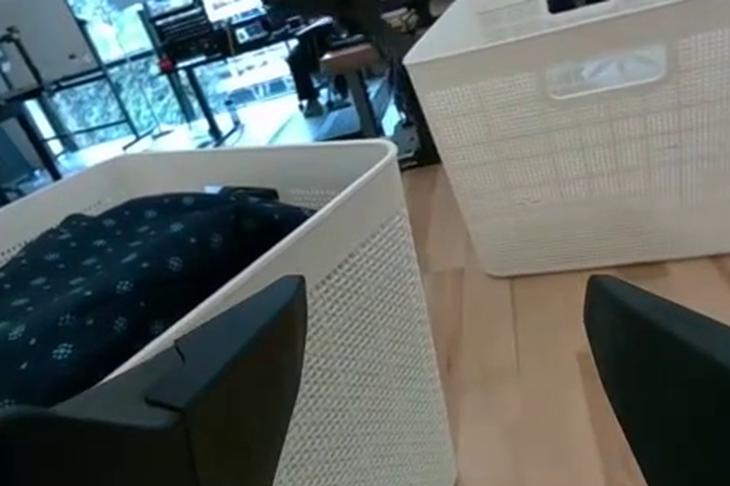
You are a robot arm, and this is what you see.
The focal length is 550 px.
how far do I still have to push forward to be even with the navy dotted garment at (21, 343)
Around 3.7 centimeters
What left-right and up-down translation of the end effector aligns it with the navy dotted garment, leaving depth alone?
11.6 centimeters to the left / 3.4 centimeters down
